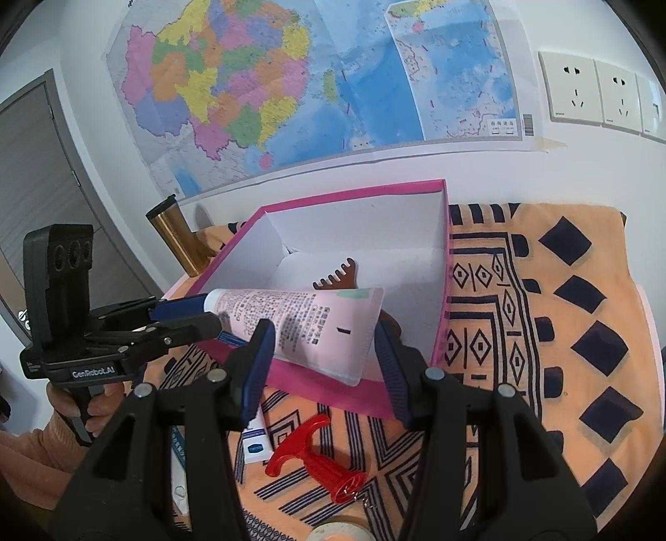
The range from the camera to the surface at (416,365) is 8.2 cm.
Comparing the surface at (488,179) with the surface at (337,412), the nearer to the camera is the surface at (337,412).
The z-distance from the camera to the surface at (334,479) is 14.8 cm.
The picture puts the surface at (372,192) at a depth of 31.7 cm.
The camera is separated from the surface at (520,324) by 20.8 cm.
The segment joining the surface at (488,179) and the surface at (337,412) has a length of 33.3 cm.
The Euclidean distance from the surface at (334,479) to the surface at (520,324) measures 23.6 cm.
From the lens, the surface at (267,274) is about 42.9 cm away.
